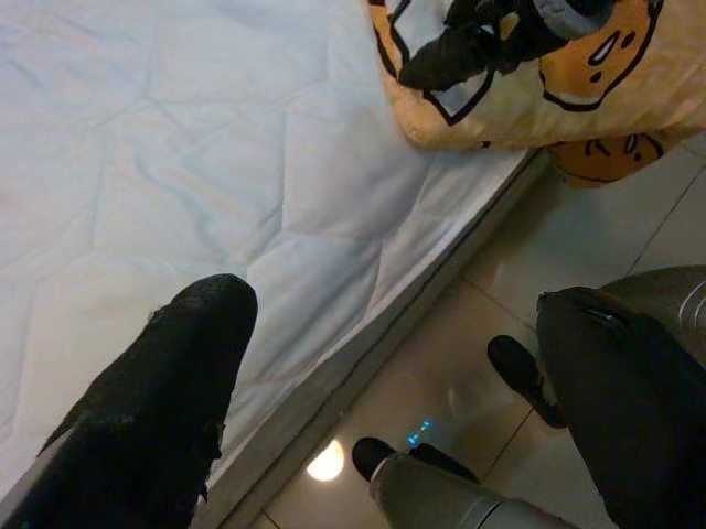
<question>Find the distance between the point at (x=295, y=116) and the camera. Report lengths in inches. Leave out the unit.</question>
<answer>11.5</answer>
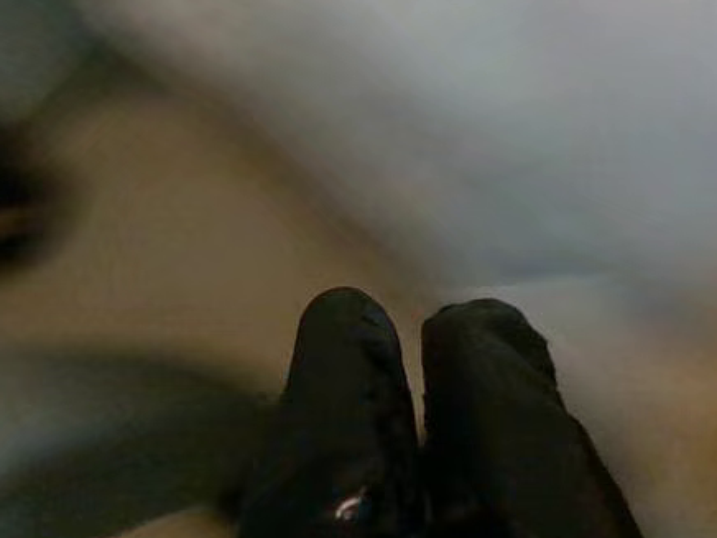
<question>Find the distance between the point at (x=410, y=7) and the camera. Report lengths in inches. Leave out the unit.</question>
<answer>5.8</answer>
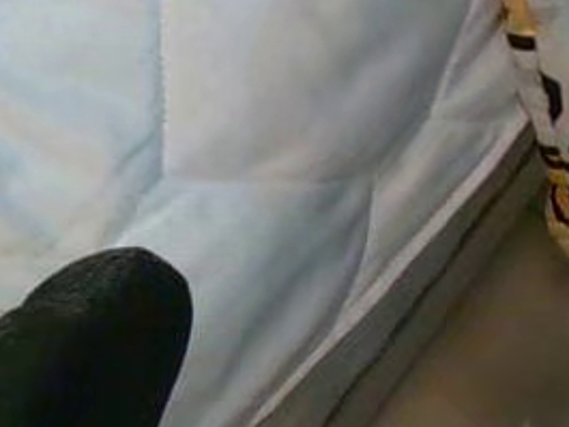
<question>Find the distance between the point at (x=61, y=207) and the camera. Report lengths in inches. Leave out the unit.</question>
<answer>10.4</answer>
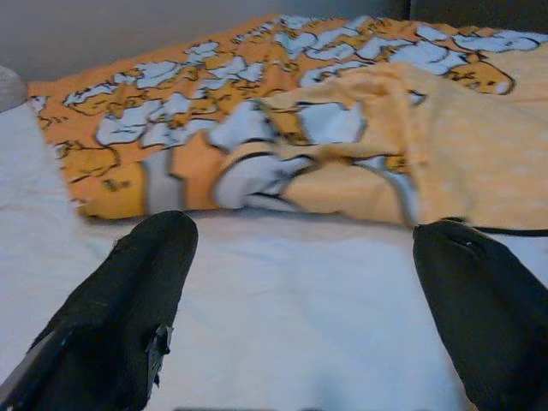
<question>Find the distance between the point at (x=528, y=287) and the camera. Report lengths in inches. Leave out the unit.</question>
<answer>2.6</answer>
